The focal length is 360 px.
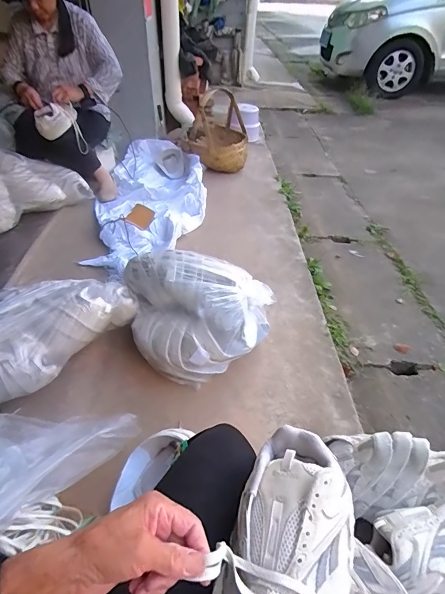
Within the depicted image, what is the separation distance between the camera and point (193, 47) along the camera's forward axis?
2.366 m

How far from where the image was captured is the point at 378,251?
1580 mm

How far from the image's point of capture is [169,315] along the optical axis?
93.7 cm

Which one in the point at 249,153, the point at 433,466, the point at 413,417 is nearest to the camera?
the point at 433,466

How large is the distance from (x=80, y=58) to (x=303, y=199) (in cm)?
127.9

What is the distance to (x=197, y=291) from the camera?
0.907m

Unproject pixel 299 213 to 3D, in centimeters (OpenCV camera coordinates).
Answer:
(37.8, -40.9, 177.2)

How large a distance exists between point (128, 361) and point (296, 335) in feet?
1.697

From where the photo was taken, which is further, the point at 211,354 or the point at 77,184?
the point at 77,184

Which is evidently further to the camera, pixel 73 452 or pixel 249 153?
pixel 249 153

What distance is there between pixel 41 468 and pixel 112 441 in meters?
0.153

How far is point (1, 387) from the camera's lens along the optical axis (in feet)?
2.609

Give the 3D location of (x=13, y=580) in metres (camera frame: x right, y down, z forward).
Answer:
(-0.146, 0.198, 0.253)

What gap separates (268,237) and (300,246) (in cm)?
14.5

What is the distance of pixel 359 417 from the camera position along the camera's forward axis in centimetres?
95.8

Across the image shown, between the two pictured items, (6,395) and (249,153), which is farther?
(249,153)

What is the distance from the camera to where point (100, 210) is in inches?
69.75

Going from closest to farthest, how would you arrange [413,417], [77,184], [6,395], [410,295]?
[6,395]
[413,417]
[410,295]
[77,184]

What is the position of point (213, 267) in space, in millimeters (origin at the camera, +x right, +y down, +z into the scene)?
(-24, -80, 988)

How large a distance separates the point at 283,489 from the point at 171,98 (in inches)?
103.84

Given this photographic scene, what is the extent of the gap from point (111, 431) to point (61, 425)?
138mm

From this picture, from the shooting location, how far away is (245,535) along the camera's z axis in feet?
1.153

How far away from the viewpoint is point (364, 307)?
4.263 ft
